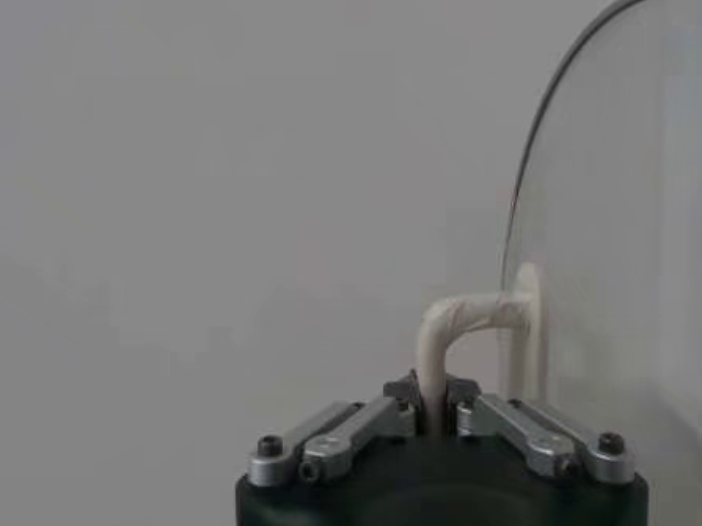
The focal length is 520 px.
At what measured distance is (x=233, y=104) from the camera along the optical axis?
1.789 ft

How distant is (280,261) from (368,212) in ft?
0.352

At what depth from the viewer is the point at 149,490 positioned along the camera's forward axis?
0.600 metres

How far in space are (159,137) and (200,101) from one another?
0.190 ft

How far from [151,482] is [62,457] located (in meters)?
0.104

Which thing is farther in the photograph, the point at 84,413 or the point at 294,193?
the point at 84,413

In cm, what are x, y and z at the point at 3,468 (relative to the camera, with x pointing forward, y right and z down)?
(61.1, -38.8, 23.1)

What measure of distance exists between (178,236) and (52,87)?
202 millimetres

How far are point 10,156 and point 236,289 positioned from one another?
0.279 meters

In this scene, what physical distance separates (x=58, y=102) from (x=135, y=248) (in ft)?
0.560

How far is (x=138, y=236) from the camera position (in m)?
0.574

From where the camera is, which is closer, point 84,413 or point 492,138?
point 492,138

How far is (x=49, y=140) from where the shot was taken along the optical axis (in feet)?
1.884

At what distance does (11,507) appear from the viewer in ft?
2.015

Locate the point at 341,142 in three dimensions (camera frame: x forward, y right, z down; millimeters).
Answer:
(536, -9, -124)

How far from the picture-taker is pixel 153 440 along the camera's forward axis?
595 mm

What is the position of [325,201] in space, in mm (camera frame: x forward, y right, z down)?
(546, -25, -64)

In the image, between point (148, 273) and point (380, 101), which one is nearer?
point (380, 101)

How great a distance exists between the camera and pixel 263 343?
571 mm

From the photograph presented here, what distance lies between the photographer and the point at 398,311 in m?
0.550

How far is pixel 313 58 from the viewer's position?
52.9 cm
